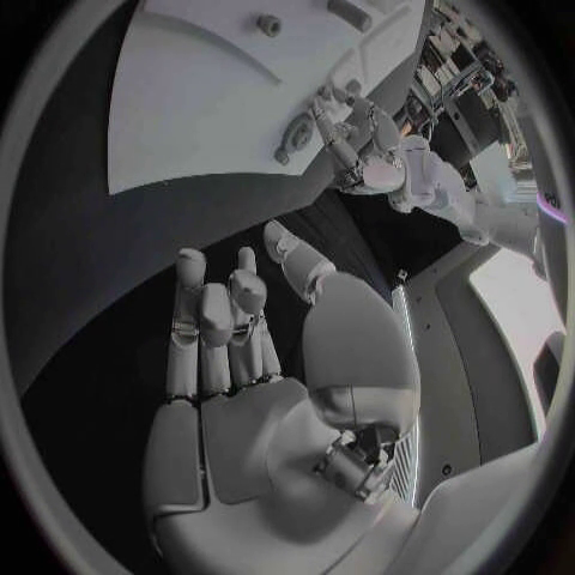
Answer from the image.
> Depth-wise, the spot at (246, 177) or the spot at (197, 206): which comes first?
The spot at (197, 206).
> which is nearer, the spot at (324, 156) or the spot at (304, 182)
The spot at (324, 156).
> Which is farther out, the spot at (209, 143) or the spot at (304, 153)?
The spot at (304, 153).
> Tell me the distance from the viewpoint to the spot at (284, 108). Answer in centimeters.
15.5 cm.
